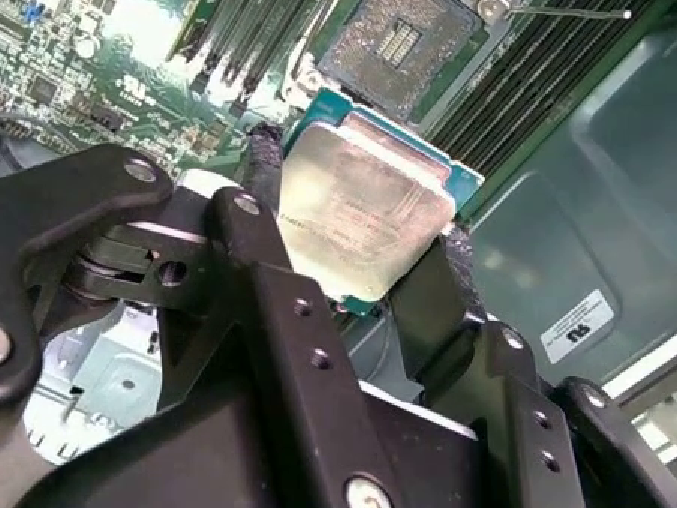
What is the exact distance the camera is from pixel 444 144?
0.299 meters

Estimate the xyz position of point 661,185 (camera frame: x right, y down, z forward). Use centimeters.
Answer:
(12.1, -2.6, 22.8)

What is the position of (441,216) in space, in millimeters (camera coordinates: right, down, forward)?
(25, -9, 145)

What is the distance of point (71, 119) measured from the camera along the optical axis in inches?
11.50

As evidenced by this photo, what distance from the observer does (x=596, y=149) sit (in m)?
0.272

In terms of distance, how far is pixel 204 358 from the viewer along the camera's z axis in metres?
0.093

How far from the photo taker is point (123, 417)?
11.71 inches

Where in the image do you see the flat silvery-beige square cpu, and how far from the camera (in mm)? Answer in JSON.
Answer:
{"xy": [351, 194], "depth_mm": 141}

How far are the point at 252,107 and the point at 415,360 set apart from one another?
0.621 ft

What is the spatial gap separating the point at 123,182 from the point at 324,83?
0.647 ft

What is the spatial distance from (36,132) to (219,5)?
119 mm

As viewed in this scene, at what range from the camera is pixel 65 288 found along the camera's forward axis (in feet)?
0.320

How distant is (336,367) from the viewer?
0.079m

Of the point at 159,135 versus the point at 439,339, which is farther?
the point at 159,135

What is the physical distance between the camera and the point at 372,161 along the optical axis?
0.446 ft

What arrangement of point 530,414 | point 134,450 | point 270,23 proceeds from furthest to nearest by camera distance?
1. point 270,23
2. point 530,414
3. point 134,450

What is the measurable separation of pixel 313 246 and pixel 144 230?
59mm

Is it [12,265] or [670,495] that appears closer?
[12,265]
